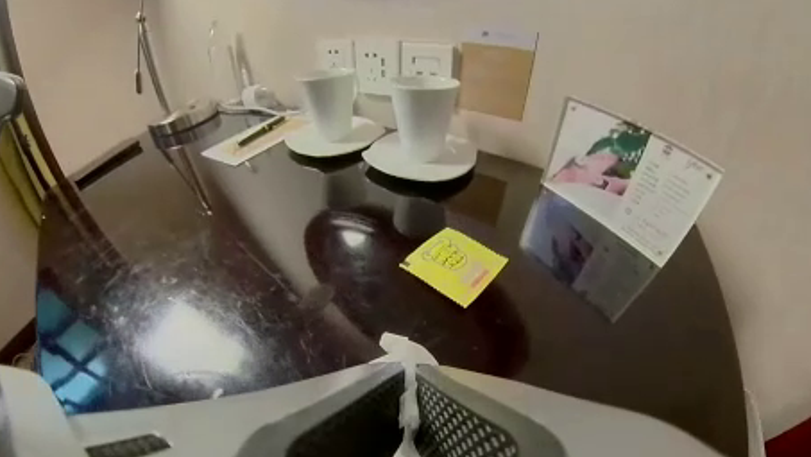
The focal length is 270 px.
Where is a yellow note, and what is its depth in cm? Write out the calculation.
Location: (455, 267)
Edges: (422, 242), (487, 284)
Size in pixels = √((487 - 422)² + (284 - 242)²) = 77 px
Actual size ≈ 6.5 cm
Distance from the camera = focal length × actual size / size in pixels = 270 × 6.5 / 77 = 22.8 cm
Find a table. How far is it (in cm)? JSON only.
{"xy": [197, 300], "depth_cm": 18.0}
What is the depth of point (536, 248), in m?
0.233
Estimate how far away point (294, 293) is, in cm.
19.2
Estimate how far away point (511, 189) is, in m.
0.309
